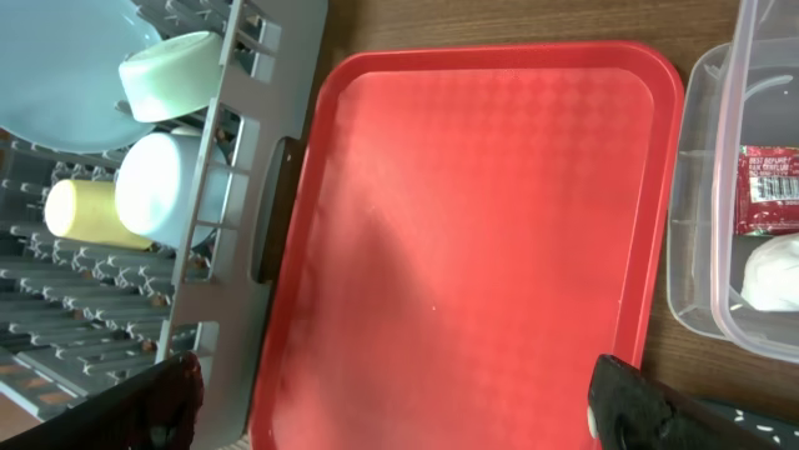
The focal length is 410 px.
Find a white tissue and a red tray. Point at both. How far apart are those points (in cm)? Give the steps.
White tissue: pixel (769, 293), depth ≈ 21.7 cm
Red tray: pixel (472, 248), depth ≈ 32.3 cm
Offset across the image ≈ 14.2 cm
Depth offset = 32.3 − 21.7 = 10.6 cm
Total distance = √(offset across the image² + depth offset²) = √(14.2² + 10.6²) = 17.7 cm
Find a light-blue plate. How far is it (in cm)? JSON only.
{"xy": [68, 38], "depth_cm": 42.0}
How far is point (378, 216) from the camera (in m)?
0.363
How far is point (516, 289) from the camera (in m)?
0.304
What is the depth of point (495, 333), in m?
0.307
